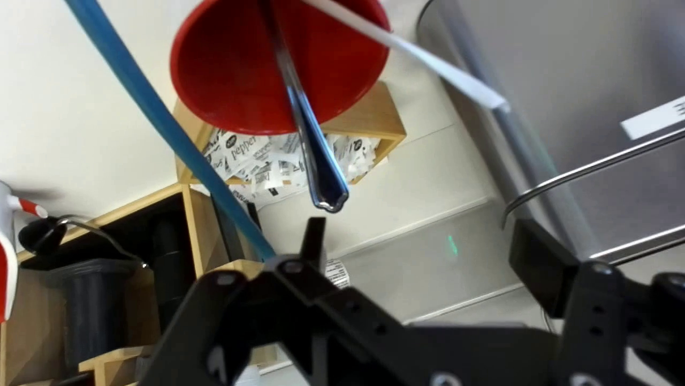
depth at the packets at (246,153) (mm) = 283
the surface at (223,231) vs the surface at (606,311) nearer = surface at (606,311)
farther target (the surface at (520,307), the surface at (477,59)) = surface at (520,307)
